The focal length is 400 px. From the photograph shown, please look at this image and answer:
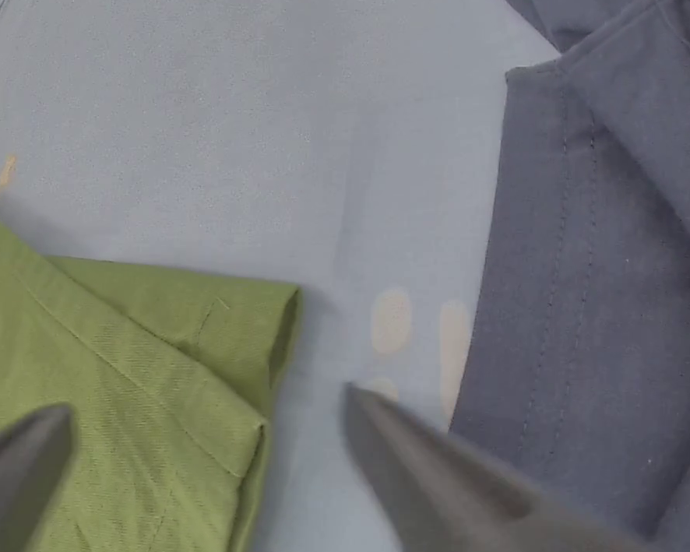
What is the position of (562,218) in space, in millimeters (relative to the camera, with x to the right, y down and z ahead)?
(50, -11, 91)

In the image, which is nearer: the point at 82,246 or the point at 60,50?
the point at 82,246

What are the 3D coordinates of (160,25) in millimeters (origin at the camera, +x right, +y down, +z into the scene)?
(-91, -133, 171)

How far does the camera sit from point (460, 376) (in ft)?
0.313

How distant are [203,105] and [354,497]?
0.143 metres

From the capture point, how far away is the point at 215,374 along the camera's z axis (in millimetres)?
102

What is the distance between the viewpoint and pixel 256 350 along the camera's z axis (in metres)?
0.101

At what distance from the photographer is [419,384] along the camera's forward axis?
9.9 cm

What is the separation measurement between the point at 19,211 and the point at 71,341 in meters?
0.146

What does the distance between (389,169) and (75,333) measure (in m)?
0.114

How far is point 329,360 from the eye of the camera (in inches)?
4.22

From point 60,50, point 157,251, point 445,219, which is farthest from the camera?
point 60,50

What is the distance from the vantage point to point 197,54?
153 millimetres

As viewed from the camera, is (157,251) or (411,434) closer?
(411,434)

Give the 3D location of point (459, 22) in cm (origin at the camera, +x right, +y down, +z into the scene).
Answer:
(3.9, -7.3, 11.1)

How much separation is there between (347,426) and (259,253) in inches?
2.17

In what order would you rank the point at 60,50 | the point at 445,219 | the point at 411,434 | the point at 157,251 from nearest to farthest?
the point at 411,434, the point at 445,219, the point at 157,251, the point at 60,50

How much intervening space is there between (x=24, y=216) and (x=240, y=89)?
0.542 feet

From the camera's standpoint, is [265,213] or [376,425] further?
[265,213]

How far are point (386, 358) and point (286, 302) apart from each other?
28 mm

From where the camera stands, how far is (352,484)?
9.9 cm

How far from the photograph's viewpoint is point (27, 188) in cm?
19.4

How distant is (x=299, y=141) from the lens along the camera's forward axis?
12.4 cm
